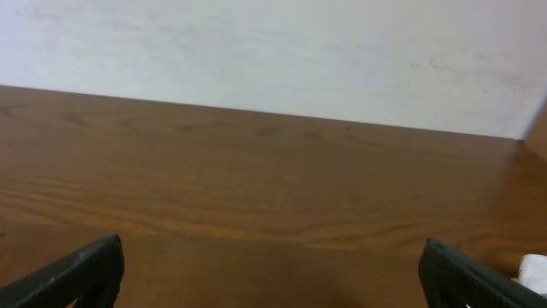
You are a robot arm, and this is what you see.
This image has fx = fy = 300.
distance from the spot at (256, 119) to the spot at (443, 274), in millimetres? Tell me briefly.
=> My estimate is 516 millimeters.
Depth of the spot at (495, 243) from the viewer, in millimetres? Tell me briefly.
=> Somewhere near 359 millimeters.
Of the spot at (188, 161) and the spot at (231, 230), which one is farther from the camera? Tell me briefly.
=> That's the spot at (188, 161).
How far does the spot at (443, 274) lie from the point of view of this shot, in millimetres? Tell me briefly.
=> It's 83 millimeters away.
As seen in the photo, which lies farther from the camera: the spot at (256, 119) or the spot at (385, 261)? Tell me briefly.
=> The spot at (256, 119), I'd say.
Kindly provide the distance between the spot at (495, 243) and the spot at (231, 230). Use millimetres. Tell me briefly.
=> I'd say 312 millimeters.
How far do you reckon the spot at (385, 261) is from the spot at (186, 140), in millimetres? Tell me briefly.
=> 333 millimeters
